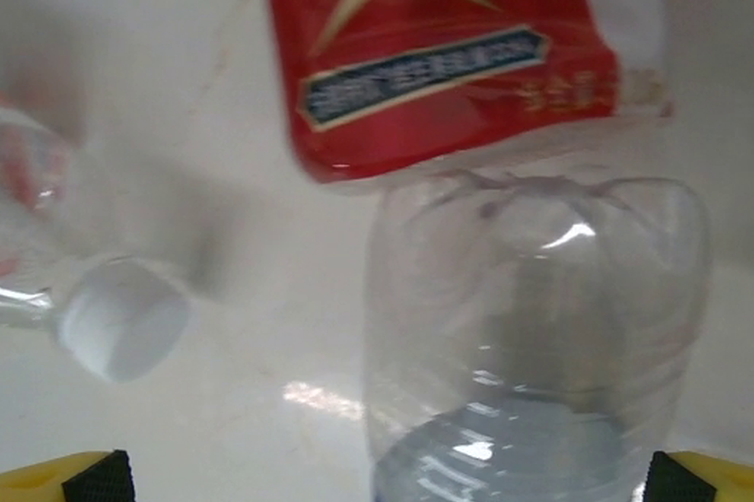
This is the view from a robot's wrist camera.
Q: State the position of the bottle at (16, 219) relative to the fingertips of the gripper as x, y, z values in centimeters, with the camera axes being x right, y down, z forward.
A: -10.2, -4.9, 6.2
